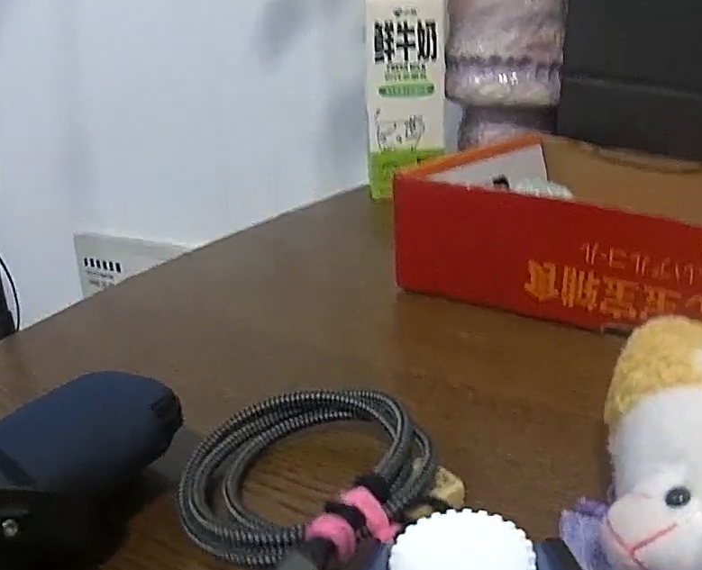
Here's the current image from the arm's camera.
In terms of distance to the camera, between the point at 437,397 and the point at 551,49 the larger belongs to the point at 551,49.
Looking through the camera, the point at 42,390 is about 13 in away.
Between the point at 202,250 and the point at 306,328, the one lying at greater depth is the point at 202,250.
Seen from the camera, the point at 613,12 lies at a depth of 21 in.
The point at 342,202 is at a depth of 26 in.
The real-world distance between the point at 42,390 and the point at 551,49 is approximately 20 in.
